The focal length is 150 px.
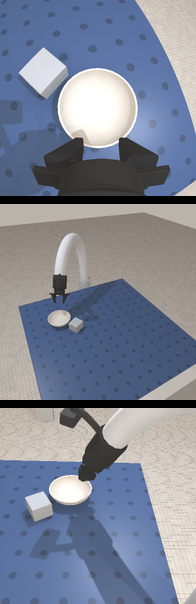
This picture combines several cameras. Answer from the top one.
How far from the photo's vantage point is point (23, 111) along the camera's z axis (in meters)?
0.23

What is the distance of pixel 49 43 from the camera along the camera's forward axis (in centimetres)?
25.0

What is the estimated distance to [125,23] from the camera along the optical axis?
0.28m

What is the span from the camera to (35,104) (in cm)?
22.9

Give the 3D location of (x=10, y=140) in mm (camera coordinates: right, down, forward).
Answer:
(-152, 73, 213)

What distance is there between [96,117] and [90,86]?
5.1cm

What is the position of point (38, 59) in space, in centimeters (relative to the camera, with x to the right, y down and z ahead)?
(-8.8, -5.7, 19.9)

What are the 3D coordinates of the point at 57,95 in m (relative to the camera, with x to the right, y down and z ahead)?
(-0.068, -0.005, 0.236)

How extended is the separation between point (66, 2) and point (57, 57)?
144 millimetres

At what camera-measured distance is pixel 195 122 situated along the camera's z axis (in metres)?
0.94

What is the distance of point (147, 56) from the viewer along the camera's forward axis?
0.876ft

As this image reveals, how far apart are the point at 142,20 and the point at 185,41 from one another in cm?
108.1

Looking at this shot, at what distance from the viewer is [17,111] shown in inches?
8.79

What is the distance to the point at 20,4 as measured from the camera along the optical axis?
26.0 cm

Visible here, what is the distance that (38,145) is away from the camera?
0.716 feet

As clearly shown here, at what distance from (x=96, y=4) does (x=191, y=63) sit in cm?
108.6

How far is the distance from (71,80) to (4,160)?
186 mm
